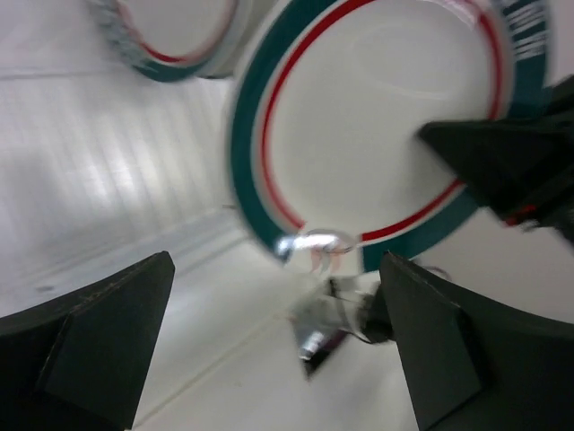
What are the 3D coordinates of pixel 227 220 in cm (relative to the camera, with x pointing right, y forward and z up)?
(-8.7, 48.6, -0.6)

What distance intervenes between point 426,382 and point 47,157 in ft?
1.22

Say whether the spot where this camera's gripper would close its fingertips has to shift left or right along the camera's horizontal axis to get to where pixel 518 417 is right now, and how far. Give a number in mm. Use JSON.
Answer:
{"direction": "right", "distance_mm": 49}

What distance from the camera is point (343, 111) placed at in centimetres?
21.2

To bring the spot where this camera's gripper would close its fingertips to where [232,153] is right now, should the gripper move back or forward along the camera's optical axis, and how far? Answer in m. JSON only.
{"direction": "forward", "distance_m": 0.040}

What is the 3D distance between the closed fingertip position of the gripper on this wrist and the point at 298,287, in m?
0.45

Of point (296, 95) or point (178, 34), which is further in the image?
point (178, 34)

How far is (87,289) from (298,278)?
49.7 centimetres

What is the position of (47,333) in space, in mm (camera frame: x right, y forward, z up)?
(-50, 72, -24)

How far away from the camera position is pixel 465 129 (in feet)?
0.70

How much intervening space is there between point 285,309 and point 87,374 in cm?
48.5

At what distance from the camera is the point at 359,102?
211mm

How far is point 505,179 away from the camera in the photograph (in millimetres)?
224

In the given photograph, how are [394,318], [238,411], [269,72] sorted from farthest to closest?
[238,411] → [269,72] → [394,318]

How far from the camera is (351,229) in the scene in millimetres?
251

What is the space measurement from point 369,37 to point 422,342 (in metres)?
0.16

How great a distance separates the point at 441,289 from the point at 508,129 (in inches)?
6.24

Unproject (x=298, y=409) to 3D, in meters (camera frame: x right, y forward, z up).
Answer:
(0.013, 0.554, -0.306)

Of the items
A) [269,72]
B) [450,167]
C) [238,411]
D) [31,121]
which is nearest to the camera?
[269,72]

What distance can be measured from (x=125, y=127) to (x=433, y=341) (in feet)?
1.29

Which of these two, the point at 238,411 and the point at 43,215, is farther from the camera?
the point at 238,411

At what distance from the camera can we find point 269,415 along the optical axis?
508 mm

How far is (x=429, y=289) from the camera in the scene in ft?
0.32

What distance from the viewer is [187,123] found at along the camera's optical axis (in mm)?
451

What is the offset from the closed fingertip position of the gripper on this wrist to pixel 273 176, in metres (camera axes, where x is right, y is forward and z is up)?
(-0.003, 0.067, 0.043)

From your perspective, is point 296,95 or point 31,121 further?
point 31,121

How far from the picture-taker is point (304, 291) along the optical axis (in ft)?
1.95
